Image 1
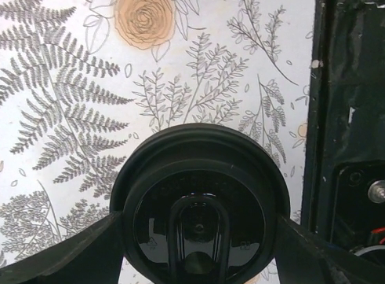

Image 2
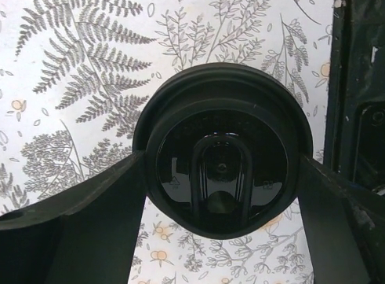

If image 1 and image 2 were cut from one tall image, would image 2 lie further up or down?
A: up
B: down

B: down

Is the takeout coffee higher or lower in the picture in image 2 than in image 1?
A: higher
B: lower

A: higher

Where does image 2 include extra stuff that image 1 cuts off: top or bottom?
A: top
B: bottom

B: bottom

